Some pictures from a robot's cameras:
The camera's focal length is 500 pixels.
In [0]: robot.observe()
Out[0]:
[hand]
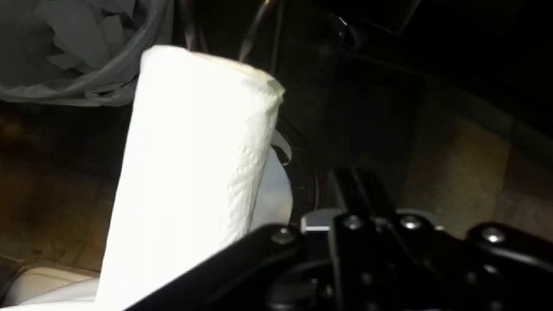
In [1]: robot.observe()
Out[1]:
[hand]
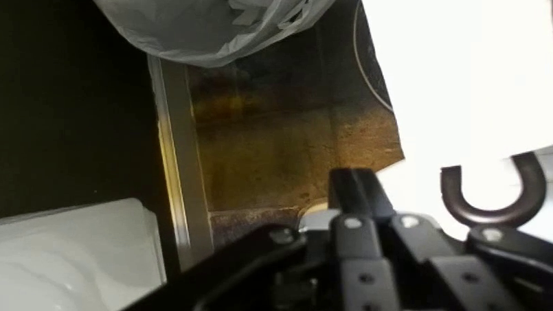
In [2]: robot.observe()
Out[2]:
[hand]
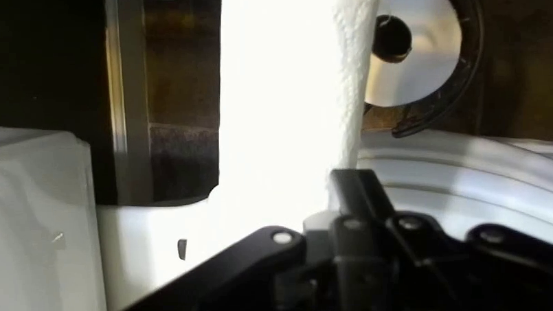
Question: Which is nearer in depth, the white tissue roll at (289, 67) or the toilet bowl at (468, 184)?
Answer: white tissue roll

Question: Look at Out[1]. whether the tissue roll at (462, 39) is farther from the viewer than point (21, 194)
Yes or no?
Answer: no

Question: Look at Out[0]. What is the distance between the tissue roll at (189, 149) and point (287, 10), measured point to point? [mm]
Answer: 712

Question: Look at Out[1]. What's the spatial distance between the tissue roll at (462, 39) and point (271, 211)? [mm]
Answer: 702

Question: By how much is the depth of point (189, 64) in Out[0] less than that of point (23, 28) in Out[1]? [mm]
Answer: 412

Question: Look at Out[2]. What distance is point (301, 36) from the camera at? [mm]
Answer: 165

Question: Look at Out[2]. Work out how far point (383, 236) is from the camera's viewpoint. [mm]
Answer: 124

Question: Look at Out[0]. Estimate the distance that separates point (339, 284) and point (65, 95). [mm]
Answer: 513

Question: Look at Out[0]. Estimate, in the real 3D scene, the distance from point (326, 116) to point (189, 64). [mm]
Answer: 655

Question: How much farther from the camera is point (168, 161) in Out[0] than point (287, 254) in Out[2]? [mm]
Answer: 66

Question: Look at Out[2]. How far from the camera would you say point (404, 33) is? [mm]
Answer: 485

